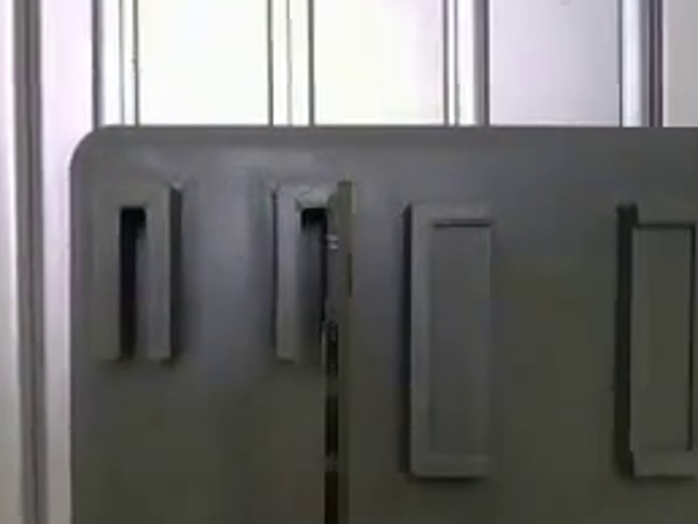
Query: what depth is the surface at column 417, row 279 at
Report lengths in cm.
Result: 22.7 cm.
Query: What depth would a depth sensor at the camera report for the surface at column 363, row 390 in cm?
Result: 23.2 cm.
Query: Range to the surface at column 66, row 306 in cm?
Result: 23.4 cm.
